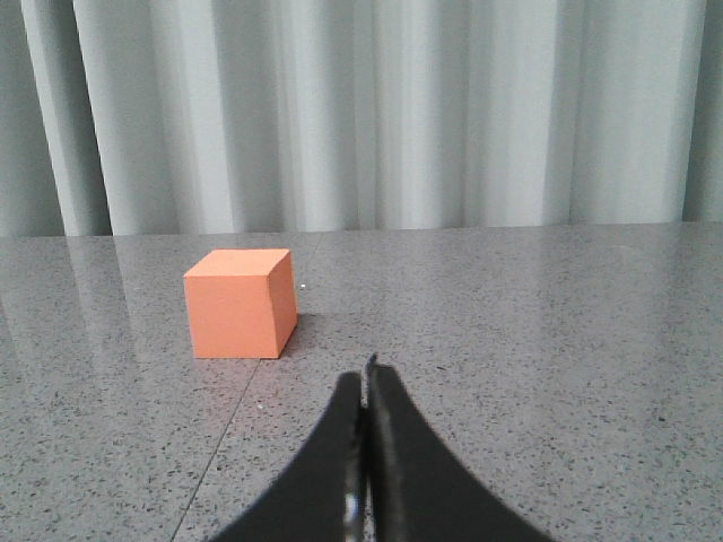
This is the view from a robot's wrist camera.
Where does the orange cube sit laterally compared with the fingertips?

3.4 inches to the left

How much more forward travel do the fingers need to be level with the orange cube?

9.7 inches

